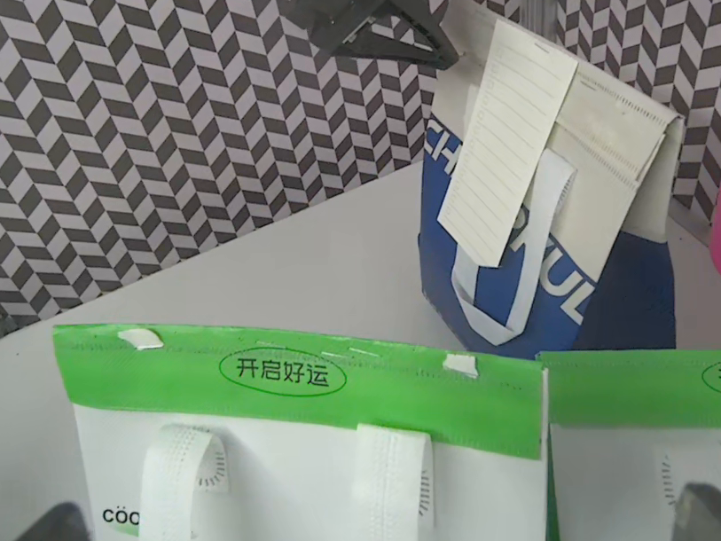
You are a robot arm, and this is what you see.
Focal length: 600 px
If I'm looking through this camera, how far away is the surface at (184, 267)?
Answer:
669 millimeters
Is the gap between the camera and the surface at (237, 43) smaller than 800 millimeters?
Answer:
yes
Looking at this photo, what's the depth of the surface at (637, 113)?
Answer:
283 millimeters
